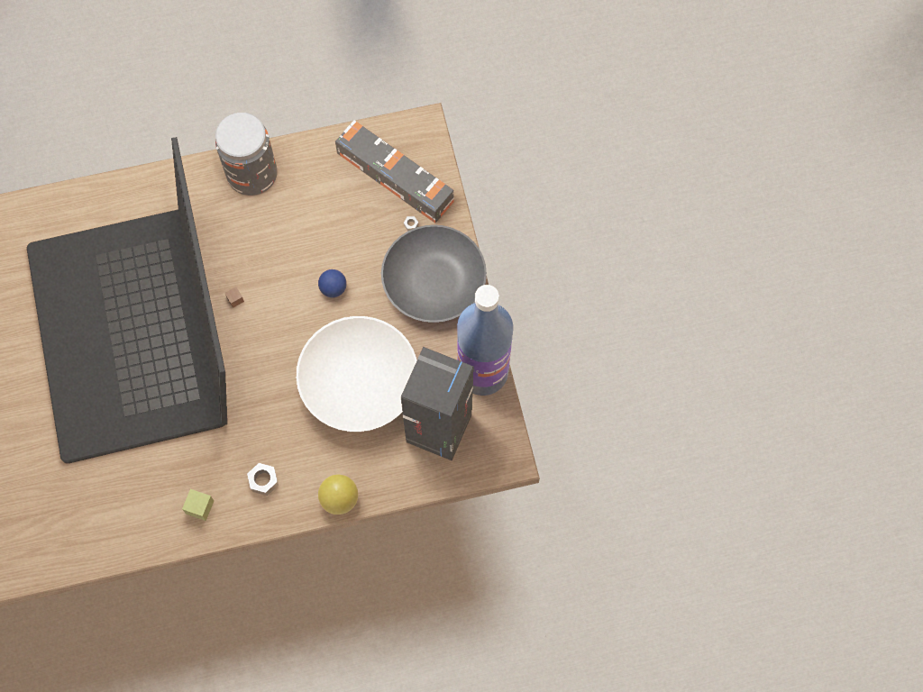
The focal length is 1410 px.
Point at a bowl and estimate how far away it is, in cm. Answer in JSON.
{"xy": [433, 273], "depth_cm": 213.2}
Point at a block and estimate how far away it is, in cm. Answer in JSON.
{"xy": [234, 296], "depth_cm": 210.1}
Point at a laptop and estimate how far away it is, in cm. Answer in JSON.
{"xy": [129, 332], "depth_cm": 208.8}
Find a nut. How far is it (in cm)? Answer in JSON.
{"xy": [256, 473], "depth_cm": 201.5}
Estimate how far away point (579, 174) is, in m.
2.94
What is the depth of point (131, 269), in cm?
212.3
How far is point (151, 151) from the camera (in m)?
2.95
